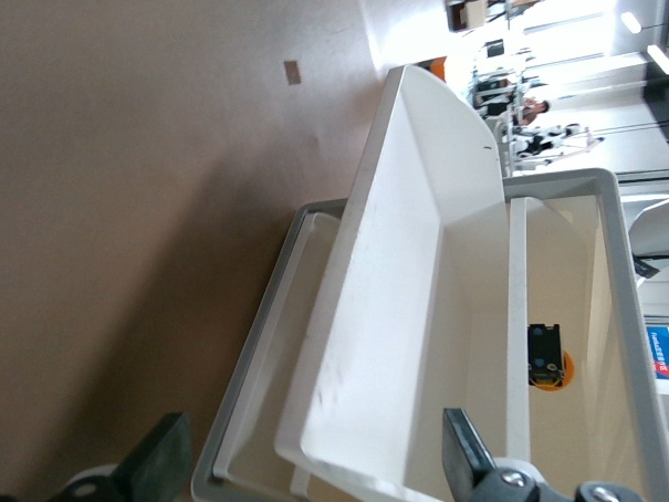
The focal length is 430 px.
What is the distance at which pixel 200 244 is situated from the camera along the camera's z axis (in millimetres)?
325

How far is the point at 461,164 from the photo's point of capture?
13.52 inches

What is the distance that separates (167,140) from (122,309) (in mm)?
119

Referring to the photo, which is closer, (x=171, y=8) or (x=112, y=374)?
(x=112, y=374)

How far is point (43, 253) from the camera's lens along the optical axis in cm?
22.3

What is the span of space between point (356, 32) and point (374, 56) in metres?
0.076

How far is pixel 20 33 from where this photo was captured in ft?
0.716

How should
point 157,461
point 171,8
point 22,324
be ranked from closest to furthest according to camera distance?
point 157,461
point 22,324
point 171,8

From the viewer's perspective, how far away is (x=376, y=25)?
721 mm

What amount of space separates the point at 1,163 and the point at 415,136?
0.828ft

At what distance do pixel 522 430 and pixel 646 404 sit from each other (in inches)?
2.63

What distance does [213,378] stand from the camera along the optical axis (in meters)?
0.331

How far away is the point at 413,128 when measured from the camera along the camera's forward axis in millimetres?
318

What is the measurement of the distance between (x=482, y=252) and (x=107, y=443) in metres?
0.321

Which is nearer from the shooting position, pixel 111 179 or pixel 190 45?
pixel 111 179

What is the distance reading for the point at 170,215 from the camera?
11.80 inches

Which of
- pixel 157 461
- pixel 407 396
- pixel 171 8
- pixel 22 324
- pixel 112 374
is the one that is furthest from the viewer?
pixel 171 8

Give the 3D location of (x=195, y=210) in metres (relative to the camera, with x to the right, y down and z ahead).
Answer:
(-0.104, -0.030, 0.322)

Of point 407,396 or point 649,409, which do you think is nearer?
point 649,409

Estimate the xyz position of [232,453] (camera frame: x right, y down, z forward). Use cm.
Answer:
(-7.5, 15.0, 31.5)

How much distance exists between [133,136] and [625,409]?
33.6 cm

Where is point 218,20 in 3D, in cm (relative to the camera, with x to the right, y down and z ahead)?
(-9.5, -18.9, 35.4)

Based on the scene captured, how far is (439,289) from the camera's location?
1.191 ft
